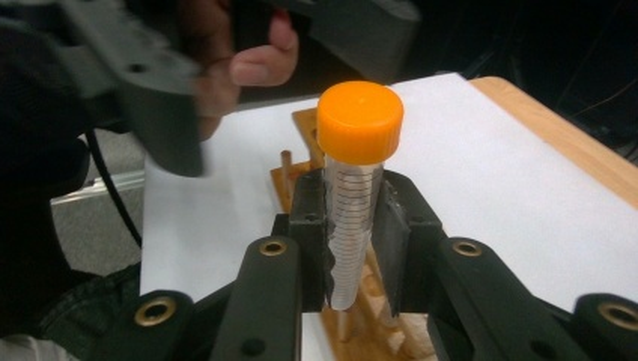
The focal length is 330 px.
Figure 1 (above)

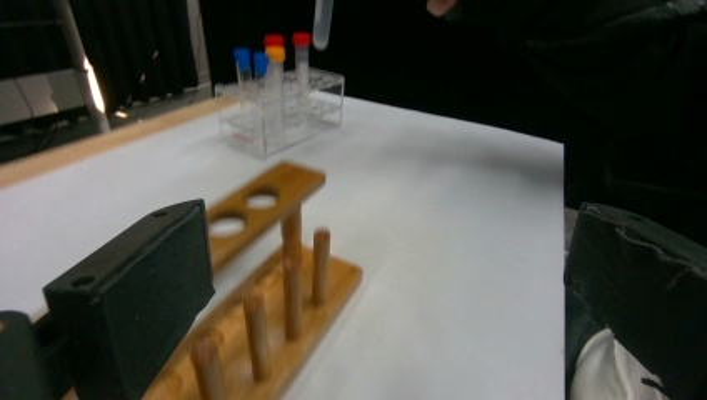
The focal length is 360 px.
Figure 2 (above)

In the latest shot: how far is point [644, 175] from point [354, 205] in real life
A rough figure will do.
Taking depth into account, point [354, 205] and point [644, 175] are 0.32 meters apart.
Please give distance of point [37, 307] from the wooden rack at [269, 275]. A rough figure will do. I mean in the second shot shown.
The Euclidean distance from point [37, 307] to the wooden rack at [269, 275] measures 0.15 meters.
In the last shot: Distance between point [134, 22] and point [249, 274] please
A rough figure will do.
Point [249, 274] lies at a distance from point [134, 22] of about 2.40 meters.
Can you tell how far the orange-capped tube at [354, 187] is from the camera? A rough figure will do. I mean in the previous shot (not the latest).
The orange-capped tube at [354, 187] sits 0.08 meters from the camera.
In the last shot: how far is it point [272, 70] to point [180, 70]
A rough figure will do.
The 3D distance between point [272, 70] and point [180, 70] comes to 2.42 meters.
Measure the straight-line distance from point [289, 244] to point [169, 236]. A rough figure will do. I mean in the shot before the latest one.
Point [289, 244] and point [169, 236] are 0.30 meters apart.
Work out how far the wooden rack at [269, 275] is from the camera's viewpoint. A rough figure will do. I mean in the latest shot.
The wooden rack at [269, 275] is at a depth of 0.25 meters.
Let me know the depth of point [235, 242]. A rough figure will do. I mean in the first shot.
Relative to the camera, point [235, 242] sits at a depth of 0.32 meters.
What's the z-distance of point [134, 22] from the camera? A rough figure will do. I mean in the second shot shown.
The picture puts point [134, 22] at a depth of 2.07 meters.
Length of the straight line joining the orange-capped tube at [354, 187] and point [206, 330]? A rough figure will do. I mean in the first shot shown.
As the crow flies, the orange-capped tube at [354, 187] to point [206, 330] is 0.04 meters.
